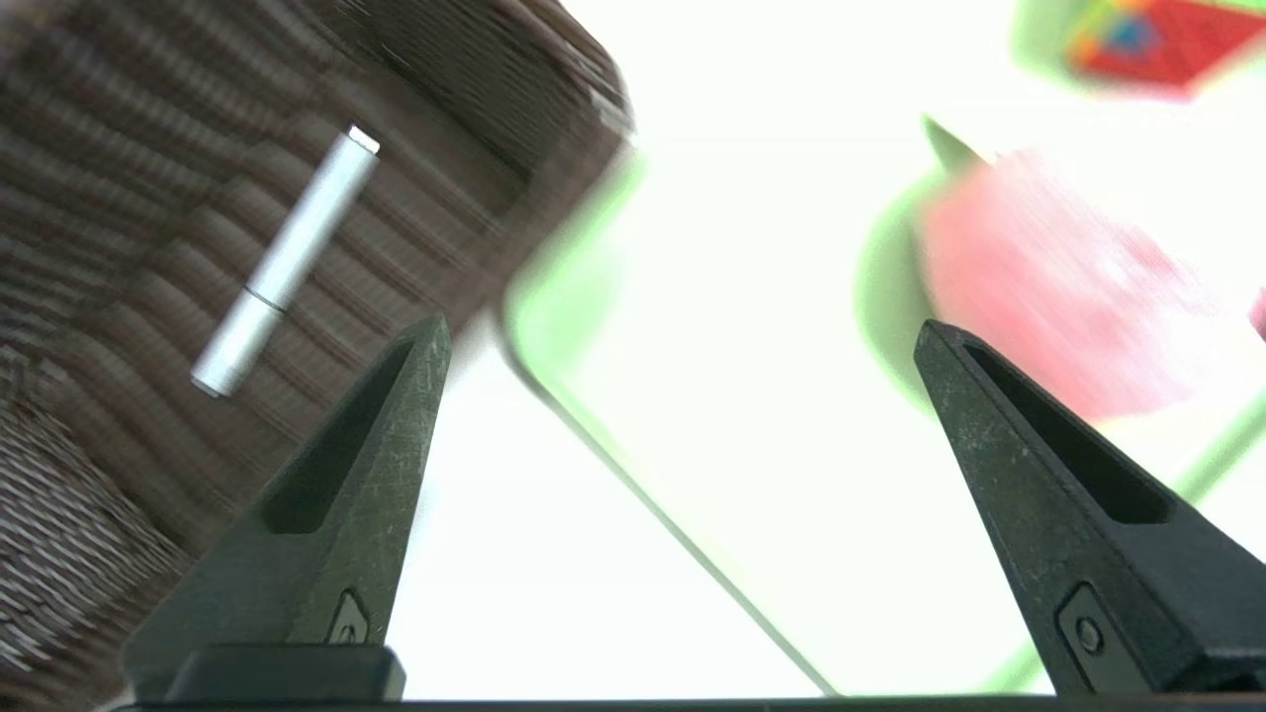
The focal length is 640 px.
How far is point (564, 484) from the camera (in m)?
0.287
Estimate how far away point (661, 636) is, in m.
0.274
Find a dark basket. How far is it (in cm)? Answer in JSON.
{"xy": [120, 296], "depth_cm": 30.2}
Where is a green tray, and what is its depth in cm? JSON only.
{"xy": [569, 268], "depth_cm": 30.0}
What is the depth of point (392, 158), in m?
0.304
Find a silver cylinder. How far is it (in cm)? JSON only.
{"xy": [286, 261], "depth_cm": 29.8}
